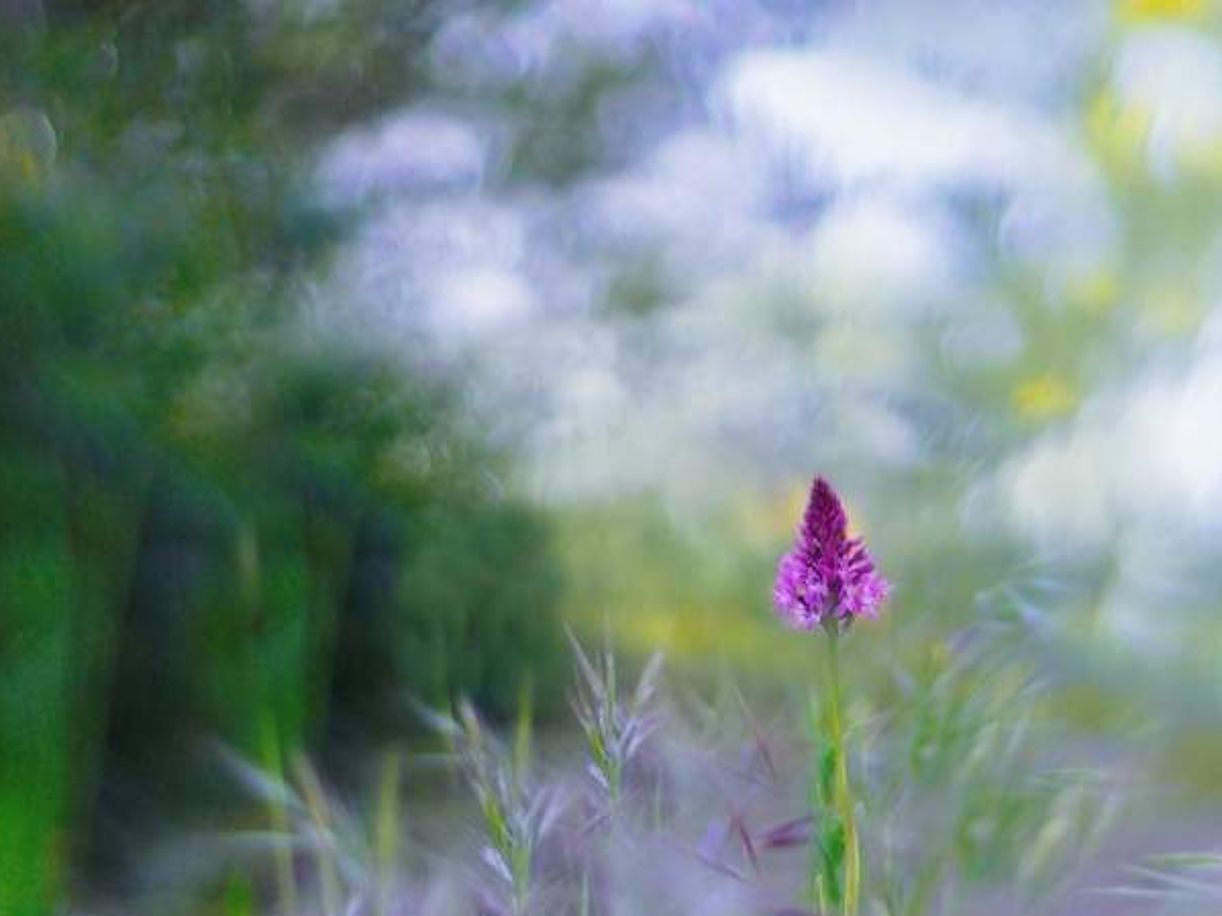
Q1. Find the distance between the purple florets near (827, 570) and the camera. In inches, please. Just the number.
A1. 25.5

